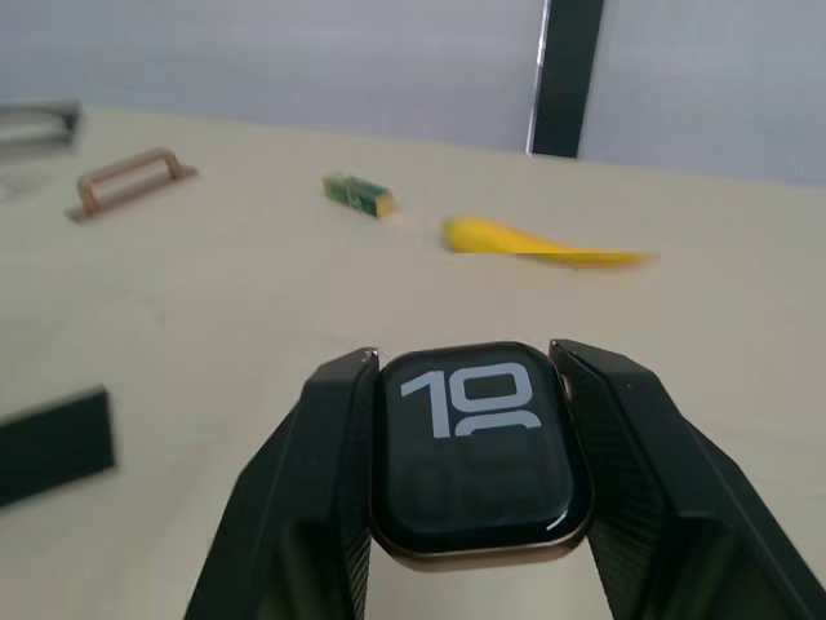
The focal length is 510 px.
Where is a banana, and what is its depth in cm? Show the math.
Pixel: (474, 235)
Edge pixels: (444, 232), (653, 257)
Apparent span = √((653 − 444)² + (257 − 232)²) = 210 px
Physical span ≈ 16.9 cm
Depth = focal length × physical span ÷ apparent span = 510 × 16.9 ÷ 210 = 41.0 cm
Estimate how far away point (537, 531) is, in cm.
7.1
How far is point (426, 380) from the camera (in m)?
0.091
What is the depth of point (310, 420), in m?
0.073
